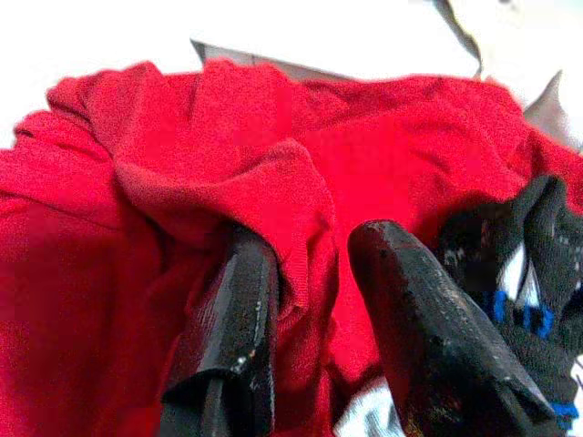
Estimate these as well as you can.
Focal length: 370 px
Compute the depth difference, pixel x=19, y=239 minus pixel x=298, y=378. A rough figure will do. Answer: roughly 2 centimetres
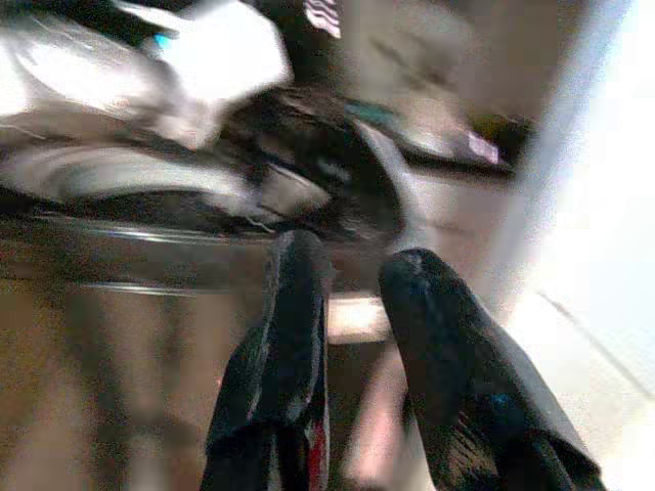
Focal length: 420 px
Compute the depth difference, pixel x=625, y=211 minus pixel x=436, y=272. A rough figure will do. Answer: roughly 19 centimetres
